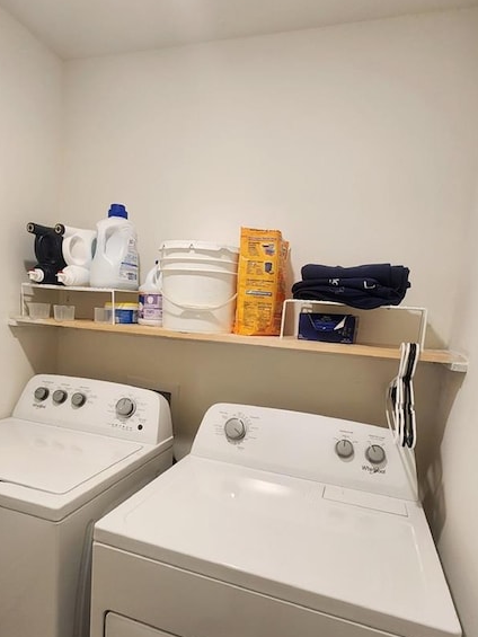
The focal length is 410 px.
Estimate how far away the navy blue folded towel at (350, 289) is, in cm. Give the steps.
Endpoints: (291, 287), (410, 286)
True span ≈ 33.1 cm
Span in the image = sqrt((410 - 291)^2 + (287 - 286)^2) = 119 px
Distance from the camera = focal length * true span / span in the image = 410 * 33.1 / 119 = 114.0 cm
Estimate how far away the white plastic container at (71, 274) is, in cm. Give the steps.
Endpoints: (56, 275), (89, 275)
True span ≈ 11.8 cm
Span in the image = 89 - 56 = 33 px
Distance from the camera = focal length * true span / span in the image = 410 * 11.8 / 33 = 146.6 cm
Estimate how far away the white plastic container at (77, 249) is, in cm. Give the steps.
Endpoints: (80, 228), (75, 265)
True span ≈ 13.8 cm
Span in the image = sqrt((80 - 75)^2 + (265 - 228)^2) = 37 px
Distance from the camera = focal length * true span / span in the image = 410 * 13.8 / 37 = 152.9 cm
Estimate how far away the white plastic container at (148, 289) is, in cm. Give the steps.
Endpoints: (155, 261), (155, 326)
True span ≈ 22.5 cm
Span in the image = 326 - 261 = 65 px
Distance from the camera = focal length * true span / span in the image = 410 * 22.5 / 65 = 141.9 cm
